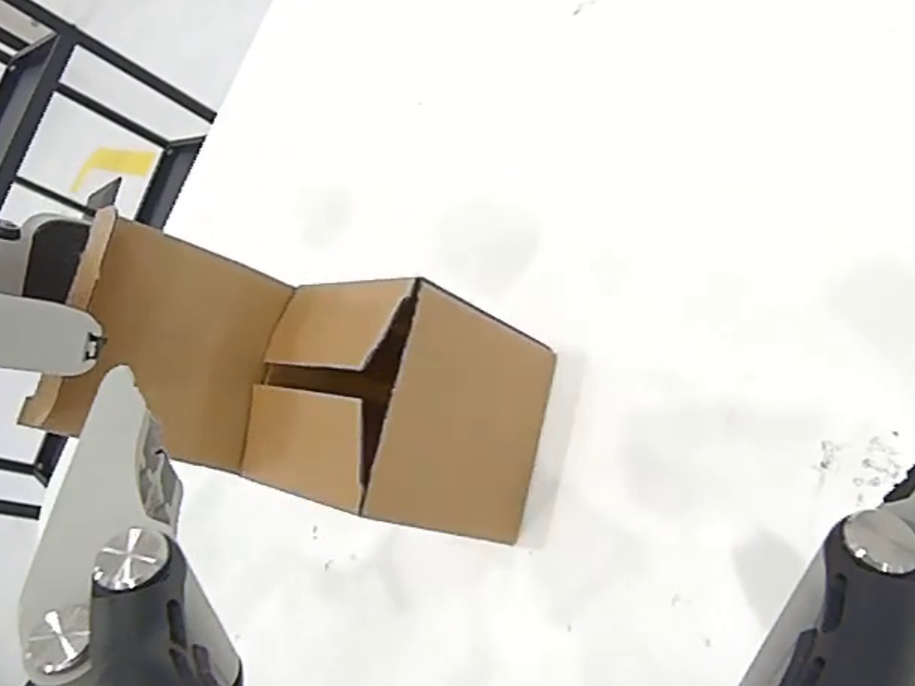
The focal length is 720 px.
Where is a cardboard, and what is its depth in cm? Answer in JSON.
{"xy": [394, 402], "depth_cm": 24.5}
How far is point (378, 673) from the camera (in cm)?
31.6
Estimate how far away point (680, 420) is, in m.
0.265
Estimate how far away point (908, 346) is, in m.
0.223
